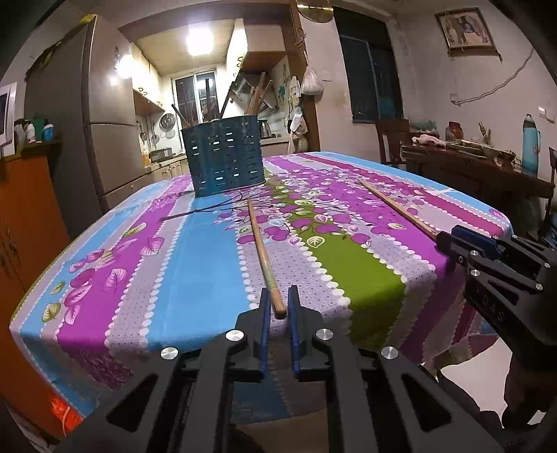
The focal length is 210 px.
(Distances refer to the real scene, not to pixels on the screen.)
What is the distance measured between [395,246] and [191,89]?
396.8cm

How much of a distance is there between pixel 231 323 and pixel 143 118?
12.153 feet

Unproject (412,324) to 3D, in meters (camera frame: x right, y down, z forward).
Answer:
(0.112, 0.073, 0.142)

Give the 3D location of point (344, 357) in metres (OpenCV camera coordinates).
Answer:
(0.023, 0.041, 0.062)

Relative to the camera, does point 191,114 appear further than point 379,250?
Yes

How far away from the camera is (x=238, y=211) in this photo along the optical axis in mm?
291

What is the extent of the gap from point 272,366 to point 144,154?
322.2 centimetres

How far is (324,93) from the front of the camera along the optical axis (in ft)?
4.621

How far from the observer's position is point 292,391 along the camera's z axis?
0.132m

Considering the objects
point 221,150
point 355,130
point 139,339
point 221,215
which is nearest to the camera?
point 139,339

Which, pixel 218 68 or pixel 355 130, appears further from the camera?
pixel 218 68

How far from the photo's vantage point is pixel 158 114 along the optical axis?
2.698 m

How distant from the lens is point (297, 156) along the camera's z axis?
743mm

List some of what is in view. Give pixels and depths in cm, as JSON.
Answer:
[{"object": "blue slotted utensil holder", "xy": [224, 155], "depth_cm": 37.0}, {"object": "worktop", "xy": [195, 272], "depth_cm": 17.3}, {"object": "long wooden chopstick", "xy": [261, 251], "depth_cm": 18.3}]

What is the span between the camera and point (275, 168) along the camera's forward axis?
1.818 feet

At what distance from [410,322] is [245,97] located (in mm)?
3070

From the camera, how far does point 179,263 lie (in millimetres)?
189

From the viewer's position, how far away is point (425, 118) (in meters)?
1.566
